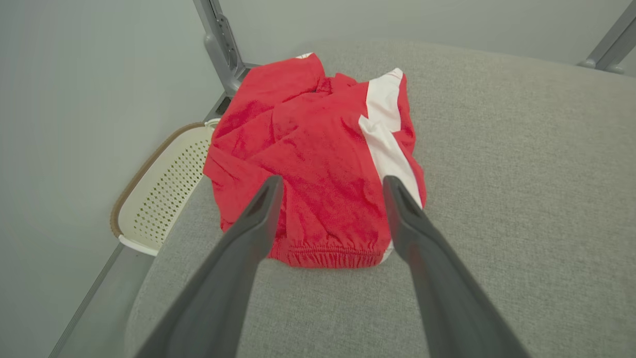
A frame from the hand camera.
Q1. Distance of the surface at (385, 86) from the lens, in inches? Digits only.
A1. 11.4

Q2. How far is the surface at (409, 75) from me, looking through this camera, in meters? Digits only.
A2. 0.321

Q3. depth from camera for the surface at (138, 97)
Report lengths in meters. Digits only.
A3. 0.499

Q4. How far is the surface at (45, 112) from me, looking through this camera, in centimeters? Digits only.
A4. 35.3

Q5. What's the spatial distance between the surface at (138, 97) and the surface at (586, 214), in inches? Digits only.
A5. 27.2

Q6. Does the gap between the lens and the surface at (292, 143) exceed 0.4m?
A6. No.

